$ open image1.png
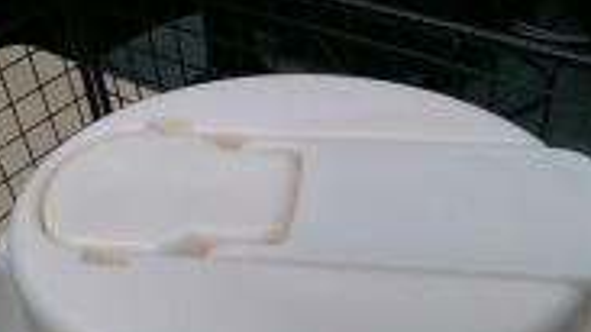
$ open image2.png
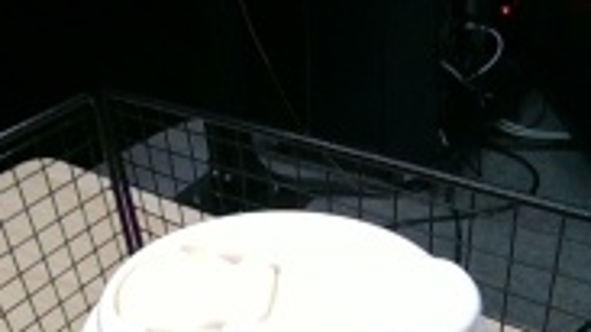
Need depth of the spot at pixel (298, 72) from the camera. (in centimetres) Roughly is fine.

173

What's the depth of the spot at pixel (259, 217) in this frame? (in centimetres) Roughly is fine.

17

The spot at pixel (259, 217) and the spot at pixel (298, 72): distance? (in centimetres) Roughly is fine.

158

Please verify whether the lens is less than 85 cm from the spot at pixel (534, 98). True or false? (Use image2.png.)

false

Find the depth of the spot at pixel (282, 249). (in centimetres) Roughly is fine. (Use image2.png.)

15

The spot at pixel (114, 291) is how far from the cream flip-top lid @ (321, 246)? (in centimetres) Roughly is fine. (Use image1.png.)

2

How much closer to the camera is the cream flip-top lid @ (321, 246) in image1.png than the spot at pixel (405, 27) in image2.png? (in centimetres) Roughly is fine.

150

